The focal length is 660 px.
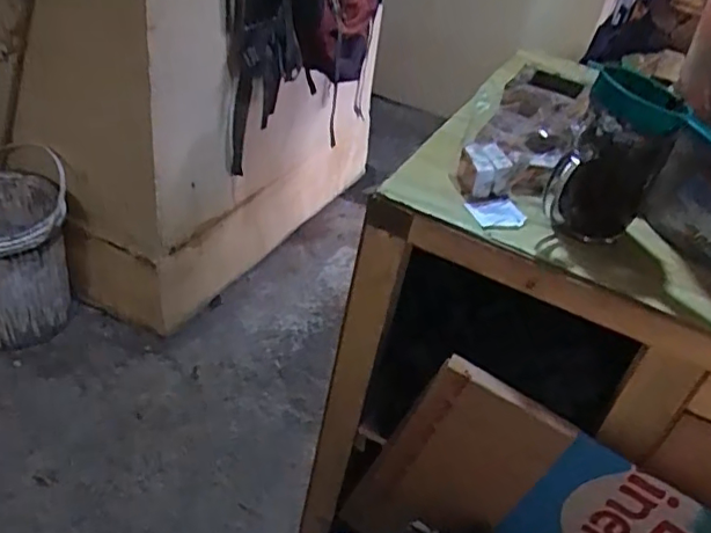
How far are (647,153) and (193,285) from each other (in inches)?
50.82

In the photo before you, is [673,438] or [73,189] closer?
[673,438]

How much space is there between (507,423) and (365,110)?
1.618m

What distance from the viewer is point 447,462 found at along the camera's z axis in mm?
688

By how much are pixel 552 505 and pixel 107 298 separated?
1344mm

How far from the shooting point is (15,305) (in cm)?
148.8

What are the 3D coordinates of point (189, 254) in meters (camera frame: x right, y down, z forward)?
(-0.408, -0.030, 1.627)

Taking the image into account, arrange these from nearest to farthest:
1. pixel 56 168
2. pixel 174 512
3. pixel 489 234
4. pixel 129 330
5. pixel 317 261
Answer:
pixel 489 234, pixel 174 512, pixel 56 168, pixel 129 330, pixel 317 261

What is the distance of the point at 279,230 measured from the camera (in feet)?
6.724

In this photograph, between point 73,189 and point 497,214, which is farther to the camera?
point 73,189

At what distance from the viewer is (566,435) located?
605 millimetres

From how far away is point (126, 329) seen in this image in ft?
5.675

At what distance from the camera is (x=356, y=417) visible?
0.794 m

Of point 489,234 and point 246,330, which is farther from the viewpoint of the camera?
point 246,330

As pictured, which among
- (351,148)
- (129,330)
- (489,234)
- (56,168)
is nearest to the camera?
(489,234)

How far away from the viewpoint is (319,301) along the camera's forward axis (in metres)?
1.893

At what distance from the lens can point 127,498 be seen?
137.3 cm

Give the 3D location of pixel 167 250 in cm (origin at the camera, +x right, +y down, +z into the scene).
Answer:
(-45.3, -3.8, 159.6)

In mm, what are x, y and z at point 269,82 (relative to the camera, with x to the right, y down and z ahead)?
(-213, -453, 1637)

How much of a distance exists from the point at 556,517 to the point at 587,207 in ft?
1.012

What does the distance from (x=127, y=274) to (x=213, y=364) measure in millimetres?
309

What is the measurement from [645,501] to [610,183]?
29.5cm

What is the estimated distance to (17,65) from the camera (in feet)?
4.276
